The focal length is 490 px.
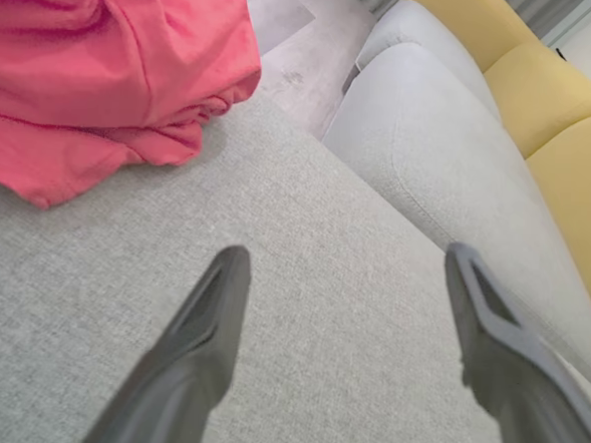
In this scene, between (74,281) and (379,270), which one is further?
(379,270)

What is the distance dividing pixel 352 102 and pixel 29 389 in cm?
106.1

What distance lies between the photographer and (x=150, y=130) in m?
0.235

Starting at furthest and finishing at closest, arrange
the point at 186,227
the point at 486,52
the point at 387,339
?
1. the point at 486,52
2. the point at 387,339
3. the point at 186,227

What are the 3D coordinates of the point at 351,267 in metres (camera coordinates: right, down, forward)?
(0.036, 0.029, 0.308)

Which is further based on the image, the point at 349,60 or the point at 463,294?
the point at 349,60

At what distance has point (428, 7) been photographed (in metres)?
2.613

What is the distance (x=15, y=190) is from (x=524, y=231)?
0.760m

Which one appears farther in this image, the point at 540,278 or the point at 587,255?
the point at 587,255

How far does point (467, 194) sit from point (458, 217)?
0.211 feet

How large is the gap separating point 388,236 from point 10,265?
10.66 inches

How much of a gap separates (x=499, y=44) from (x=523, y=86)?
64.8cm

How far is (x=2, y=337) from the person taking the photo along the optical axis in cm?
16.0

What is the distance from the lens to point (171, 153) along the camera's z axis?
242 millimetres

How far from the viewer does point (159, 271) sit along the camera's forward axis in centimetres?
21.2

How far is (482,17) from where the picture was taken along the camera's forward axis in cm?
254.0

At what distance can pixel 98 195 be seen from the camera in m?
0.216

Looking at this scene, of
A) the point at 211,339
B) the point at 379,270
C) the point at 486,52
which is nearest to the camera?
the point at 211,339

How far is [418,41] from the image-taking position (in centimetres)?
161.7

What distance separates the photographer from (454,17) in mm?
2587

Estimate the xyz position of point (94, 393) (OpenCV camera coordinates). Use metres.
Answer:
(-0.065, 0.057, 0.166)

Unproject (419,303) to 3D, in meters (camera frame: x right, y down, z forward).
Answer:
(0.087, 0.057, 0.336)

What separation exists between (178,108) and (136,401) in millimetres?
180
